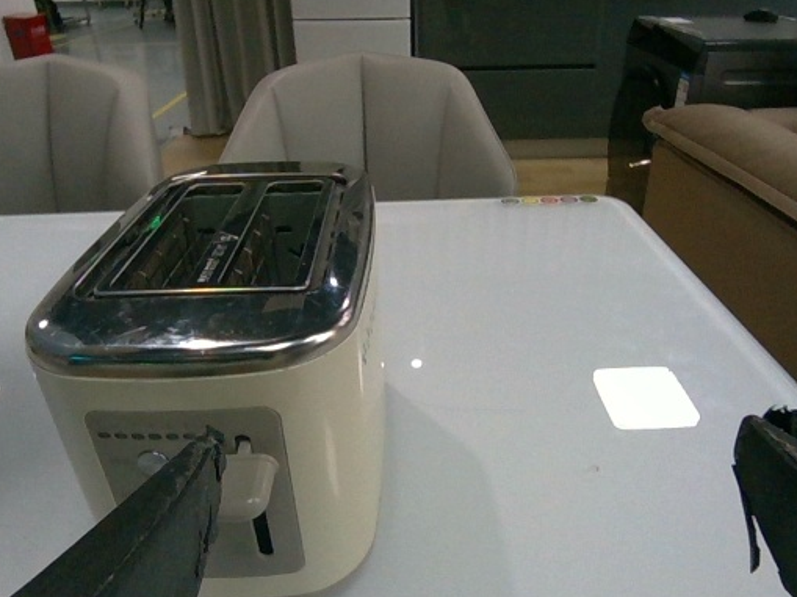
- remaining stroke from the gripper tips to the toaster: 154 millimetres
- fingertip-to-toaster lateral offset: 88 millimetres left
